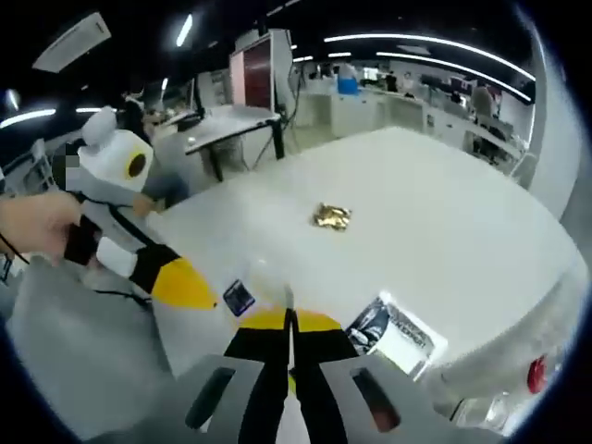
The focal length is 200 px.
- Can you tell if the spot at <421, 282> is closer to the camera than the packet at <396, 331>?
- nope
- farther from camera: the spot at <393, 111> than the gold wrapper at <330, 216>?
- yep
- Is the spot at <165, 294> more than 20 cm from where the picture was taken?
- nope
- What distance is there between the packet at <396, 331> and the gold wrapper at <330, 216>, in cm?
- 22.0 cm
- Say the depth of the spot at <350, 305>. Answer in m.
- 0.216 m
